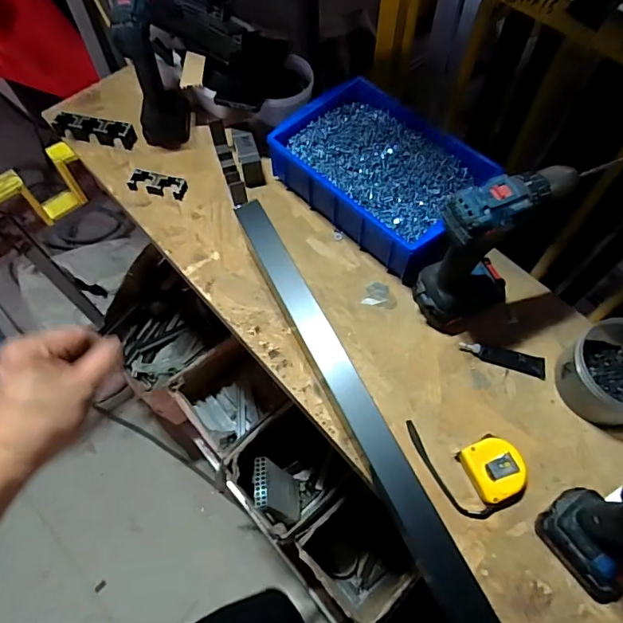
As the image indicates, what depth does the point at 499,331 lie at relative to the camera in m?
0.66

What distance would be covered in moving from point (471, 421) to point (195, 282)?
421 millimetres

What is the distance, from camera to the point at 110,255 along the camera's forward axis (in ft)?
5.11

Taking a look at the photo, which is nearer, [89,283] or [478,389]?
[478,389]

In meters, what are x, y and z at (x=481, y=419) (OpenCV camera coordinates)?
(0.213, 0.135, 0.596)

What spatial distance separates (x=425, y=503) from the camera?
46.9 cm

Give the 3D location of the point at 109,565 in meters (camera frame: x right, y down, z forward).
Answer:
(-0.578, 0.726, 1.360)

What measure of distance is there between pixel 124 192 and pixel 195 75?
0.764ft

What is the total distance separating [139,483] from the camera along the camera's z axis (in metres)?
1.45

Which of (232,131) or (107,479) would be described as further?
(107,479)

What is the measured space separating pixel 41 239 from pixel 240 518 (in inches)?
48.43

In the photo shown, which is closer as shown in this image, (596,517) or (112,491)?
(596,517)

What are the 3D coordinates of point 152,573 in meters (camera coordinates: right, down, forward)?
(-0.458, 0.754, 1.370)

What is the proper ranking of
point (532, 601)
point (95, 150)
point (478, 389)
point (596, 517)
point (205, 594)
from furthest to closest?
1. point (205, 594)
2. point (95, 150)
3. point (478, 389)
4. point (532, 601)
5. point (596, 517)

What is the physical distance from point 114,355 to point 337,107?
561 millimetres

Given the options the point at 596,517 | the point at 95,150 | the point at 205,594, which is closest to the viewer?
the point at 596,517

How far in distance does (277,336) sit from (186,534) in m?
1.03

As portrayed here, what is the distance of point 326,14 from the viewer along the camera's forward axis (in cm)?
119.3

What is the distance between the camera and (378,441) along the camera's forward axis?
498 mm

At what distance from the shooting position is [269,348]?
2.117 feet

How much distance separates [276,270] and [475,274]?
26.6cm

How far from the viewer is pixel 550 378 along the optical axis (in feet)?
2.03

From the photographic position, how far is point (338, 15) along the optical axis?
1.18 m
